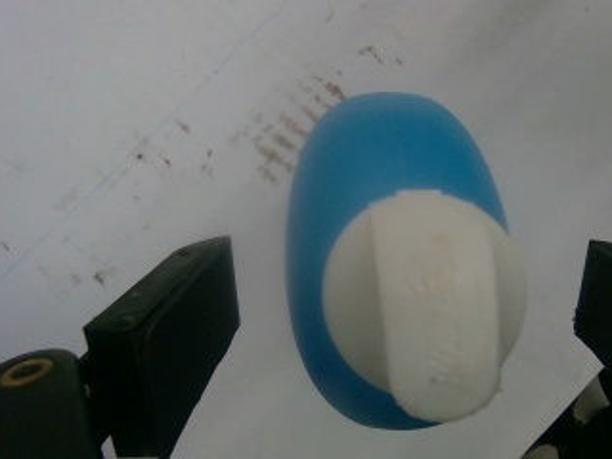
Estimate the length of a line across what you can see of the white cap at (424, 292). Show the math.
Physical size ≈ 3.1 cm
Opposite edges: (388, 390), (459, 200)
Size in the image = √((459 - 388)² + (390 - 200)²) = 203 px
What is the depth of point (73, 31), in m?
0.250
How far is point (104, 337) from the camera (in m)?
0.062
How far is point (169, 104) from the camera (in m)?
0.251
